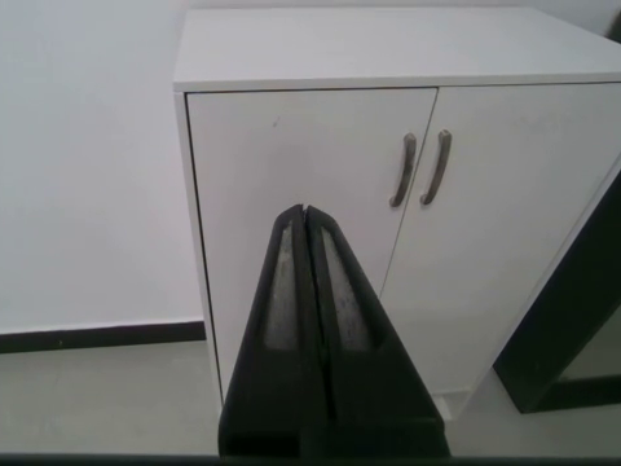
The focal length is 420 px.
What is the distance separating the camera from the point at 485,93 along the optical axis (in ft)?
1.66

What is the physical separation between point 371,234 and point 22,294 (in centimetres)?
87.1

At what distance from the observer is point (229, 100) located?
442 mm

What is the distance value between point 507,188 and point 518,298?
0.27 metres

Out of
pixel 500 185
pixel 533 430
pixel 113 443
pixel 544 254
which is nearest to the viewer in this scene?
pixel 500 185

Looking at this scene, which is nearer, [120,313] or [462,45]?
[462,45]

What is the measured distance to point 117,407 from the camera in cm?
100.8

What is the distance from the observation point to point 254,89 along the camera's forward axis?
441mm

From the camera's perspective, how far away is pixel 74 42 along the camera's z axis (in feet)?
2.16

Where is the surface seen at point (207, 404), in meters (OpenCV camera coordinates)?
(-0.262, 0.432, 1.041)

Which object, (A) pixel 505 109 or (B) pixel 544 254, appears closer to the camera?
(A) pixel 505 109

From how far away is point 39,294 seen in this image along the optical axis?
0.97 m

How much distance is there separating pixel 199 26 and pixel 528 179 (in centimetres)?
49.6

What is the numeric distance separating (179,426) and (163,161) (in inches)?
25.29

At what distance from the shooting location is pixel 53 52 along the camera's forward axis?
65.9 centimetres

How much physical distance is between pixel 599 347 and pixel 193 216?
0.95 meters

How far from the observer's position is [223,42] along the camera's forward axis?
522 millimetres

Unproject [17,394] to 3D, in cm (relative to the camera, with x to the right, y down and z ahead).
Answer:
(-74.3, 40.9, 99.5)

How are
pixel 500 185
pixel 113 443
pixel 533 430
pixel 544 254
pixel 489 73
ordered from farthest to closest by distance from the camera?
1. pixel 533 430
2. pixel 113 443
3. pixel 544 254
4. pixel 500 185
5. pixel 489 73

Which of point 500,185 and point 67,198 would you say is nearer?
point 500,185

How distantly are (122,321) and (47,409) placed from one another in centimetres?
27.2

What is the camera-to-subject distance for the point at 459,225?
63.7cm

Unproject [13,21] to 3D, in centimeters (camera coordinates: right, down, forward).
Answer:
(-46.6, -33.3, 62.3)
